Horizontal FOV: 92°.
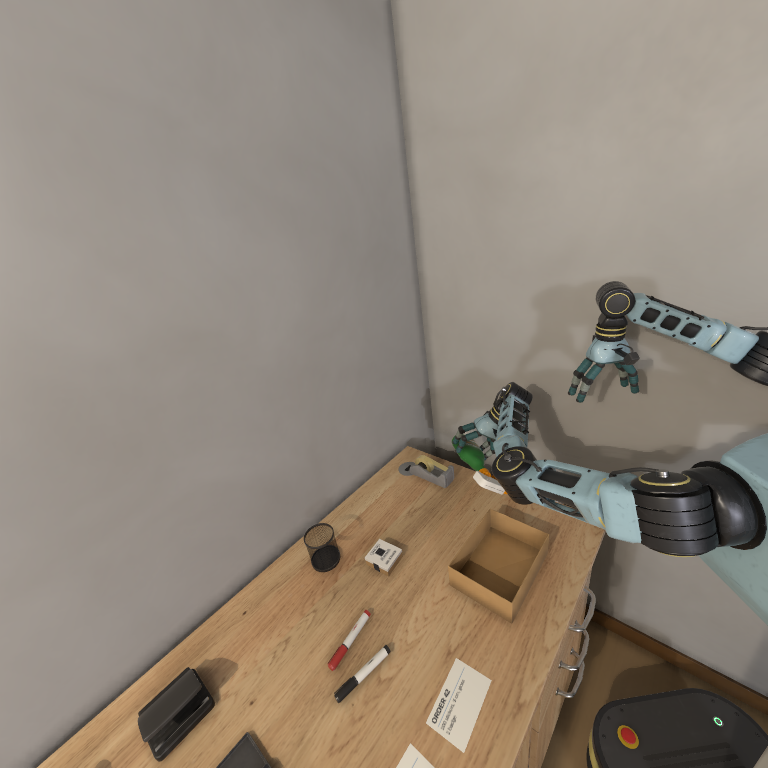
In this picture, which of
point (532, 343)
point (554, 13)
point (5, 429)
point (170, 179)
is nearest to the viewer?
point (5, 429)

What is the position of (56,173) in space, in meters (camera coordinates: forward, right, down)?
(0.582, -0.518, -0.333)

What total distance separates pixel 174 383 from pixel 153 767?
0.715 m

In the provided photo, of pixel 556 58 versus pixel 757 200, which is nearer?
pixel 757 200

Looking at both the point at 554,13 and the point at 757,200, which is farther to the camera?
the point at 554,13

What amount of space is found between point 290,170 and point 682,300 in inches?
38.50

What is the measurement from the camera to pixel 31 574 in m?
0.654

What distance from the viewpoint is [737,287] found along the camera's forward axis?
0.795 m

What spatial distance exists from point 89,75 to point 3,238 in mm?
295

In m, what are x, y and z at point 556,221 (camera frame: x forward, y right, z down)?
(0.966, 0.454, -0.427)

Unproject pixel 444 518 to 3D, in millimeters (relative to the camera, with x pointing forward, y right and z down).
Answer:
(1101, 181, 403)

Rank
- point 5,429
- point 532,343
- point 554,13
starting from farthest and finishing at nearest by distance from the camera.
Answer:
point 532,343
point 554,13
point 5,429

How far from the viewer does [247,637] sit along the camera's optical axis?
0.867 meters

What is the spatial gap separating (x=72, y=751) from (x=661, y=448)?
1.522 metres

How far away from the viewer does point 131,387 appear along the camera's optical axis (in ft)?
2.348

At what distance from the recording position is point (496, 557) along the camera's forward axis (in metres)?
0.957

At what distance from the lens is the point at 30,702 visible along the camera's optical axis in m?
0.690

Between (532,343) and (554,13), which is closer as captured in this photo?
(554,13)

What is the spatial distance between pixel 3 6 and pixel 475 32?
92.0 cm

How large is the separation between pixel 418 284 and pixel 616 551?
1.161m

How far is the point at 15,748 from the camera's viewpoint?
68.6cm

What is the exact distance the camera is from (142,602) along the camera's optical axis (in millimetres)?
810

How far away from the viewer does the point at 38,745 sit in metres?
0.713
